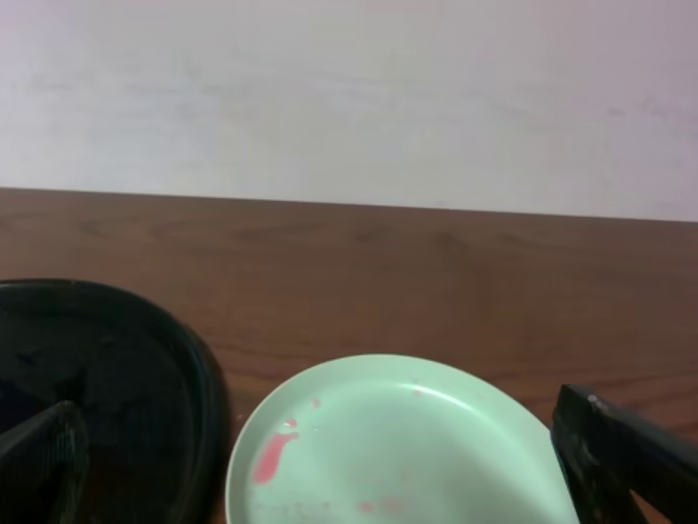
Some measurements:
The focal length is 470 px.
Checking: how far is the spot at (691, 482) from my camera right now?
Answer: around 0.066 m
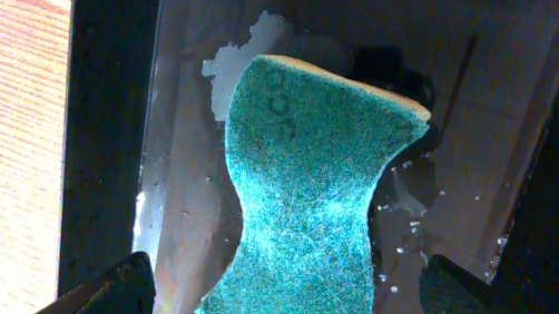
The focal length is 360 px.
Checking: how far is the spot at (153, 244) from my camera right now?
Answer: around 0.191 m
